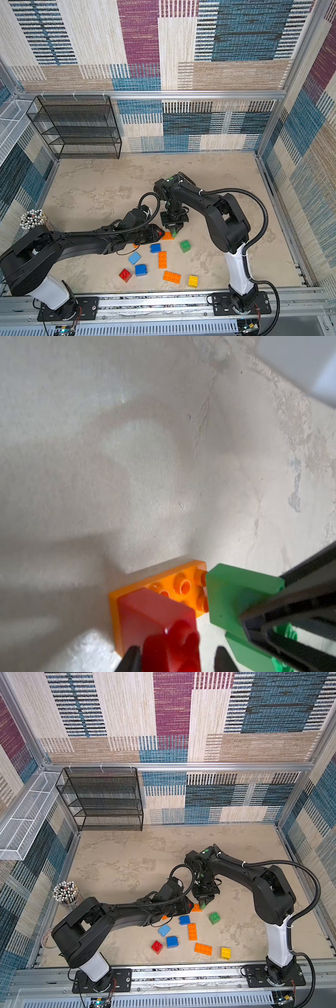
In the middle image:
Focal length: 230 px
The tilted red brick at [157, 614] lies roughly 2.3 centimetres from the fingertips.
